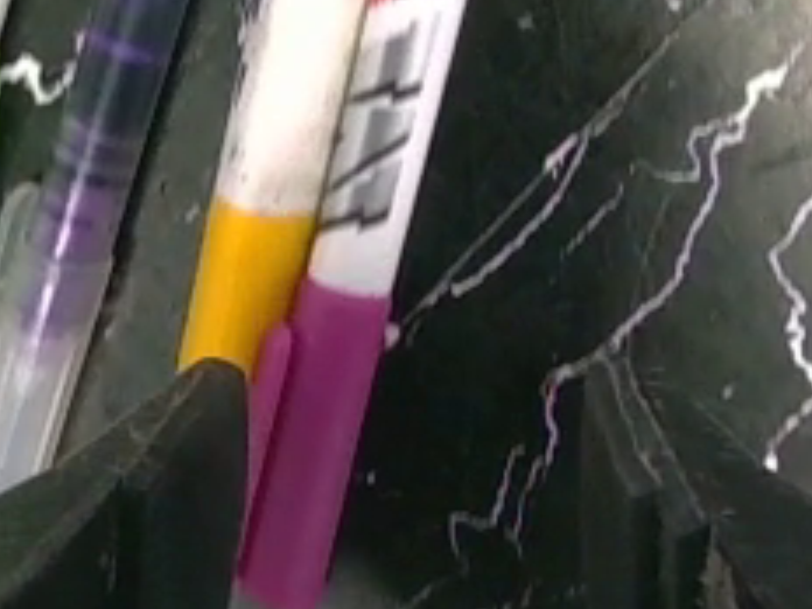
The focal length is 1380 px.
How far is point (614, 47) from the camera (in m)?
0.156
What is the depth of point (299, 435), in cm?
16.0
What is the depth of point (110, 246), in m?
0.163
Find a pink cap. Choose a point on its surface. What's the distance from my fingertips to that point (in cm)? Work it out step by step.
Where the fingertips would meet: at (410, 385), depth ≈ 14.9 cm
Pink cap: at (295, 467), depth ≈ 16.1 cm
Forward = object depth − fingertip depth = 16.1 − 14.9 = 1.2 cm
Right of the fingertips ≈ -1.4 cm
Down from the fingertips ≈ 1.1 cm
Distance = √(forward² + right² + down²) = √(1.2² + (-1.4)² + 1.1²) = 2.1 cm
